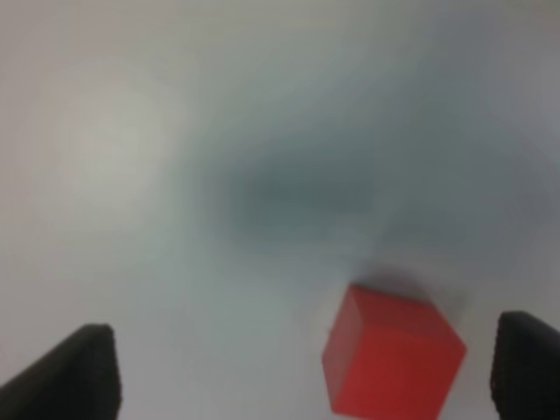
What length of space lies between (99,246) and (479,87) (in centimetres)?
16.0

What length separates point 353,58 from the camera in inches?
7.88

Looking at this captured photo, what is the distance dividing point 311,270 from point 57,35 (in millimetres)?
131

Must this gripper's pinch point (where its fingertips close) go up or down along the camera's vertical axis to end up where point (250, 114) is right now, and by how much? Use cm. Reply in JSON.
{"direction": "up", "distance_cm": 6.7}

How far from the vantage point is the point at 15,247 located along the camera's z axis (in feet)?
0.692

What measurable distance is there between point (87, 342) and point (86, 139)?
116 millimetres

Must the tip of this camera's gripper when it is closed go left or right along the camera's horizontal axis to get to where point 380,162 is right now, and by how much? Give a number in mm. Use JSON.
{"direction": "right", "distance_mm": 36}

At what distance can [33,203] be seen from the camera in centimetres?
20.7

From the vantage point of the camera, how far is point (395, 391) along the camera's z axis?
198 mm

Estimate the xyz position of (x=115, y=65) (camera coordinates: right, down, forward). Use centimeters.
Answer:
(-6.1, -5.3, 19.6)

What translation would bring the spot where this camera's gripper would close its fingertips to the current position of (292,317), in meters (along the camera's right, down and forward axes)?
(0.002, 0.015, 0.106)

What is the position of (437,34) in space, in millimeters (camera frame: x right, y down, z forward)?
(58, -65, 200)

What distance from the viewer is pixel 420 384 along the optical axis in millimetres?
198

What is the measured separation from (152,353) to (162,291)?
0.028 metres

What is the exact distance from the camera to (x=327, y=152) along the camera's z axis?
0.209 m

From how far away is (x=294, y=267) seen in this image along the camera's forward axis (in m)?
0.221

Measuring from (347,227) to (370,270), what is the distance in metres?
0.022

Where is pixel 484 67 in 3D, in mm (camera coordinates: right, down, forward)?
(77, -54, 204)

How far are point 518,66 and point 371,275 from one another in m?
0.099

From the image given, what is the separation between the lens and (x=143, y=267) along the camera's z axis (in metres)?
0.216

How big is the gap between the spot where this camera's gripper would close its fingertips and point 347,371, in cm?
8.4

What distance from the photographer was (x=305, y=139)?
0.207 m
